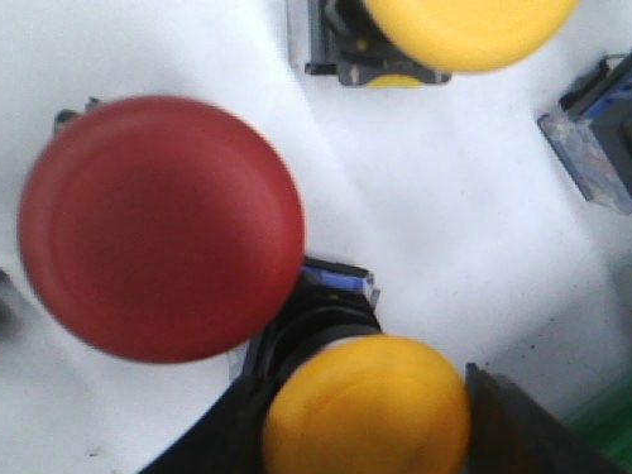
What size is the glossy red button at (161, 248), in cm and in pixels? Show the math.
Real size ≈ 3.7 cm
Opposite edges: (161, 96), (161, 363)
Size in pixels = 363 - 96 = 267 px
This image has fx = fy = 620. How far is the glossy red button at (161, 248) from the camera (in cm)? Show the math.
Depth = focal length × real size / size in pixels = 620 × 3.7 / 267 = 8.6 cm
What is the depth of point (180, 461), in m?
0.086
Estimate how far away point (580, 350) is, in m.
0.210
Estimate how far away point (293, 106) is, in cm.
16.0
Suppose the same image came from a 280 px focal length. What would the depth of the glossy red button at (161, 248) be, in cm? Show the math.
Depth = focal length × real size / size in pixels = 280 × 3.7 / 267 = 3.9 cm
